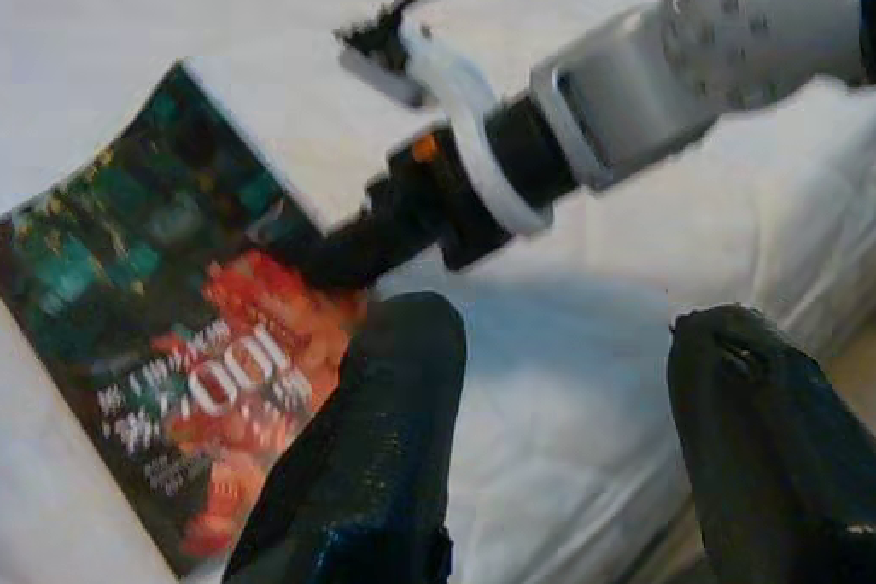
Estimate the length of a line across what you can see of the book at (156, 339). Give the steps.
Actual span ≈ 12.7 cm
Endpoints: (67, 401), (316, 229)
Span in pixels = sqrt((316 - 67)^2 + (401 - 229)^2) = 303 px
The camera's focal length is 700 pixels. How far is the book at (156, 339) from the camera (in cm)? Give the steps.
Distance from the camera = focal length * actual span / span in pixels = 700 * 12.7 / 303 = 29.3 cm
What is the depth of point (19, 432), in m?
0.304
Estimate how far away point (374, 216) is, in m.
0.284
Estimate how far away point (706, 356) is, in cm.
9.0
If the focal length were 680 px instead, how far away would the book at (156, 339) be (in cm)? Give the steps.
Distance from the camera = focal length * actual span / span in pixels = 680 * 12.7 / 303 = 28.5 cm
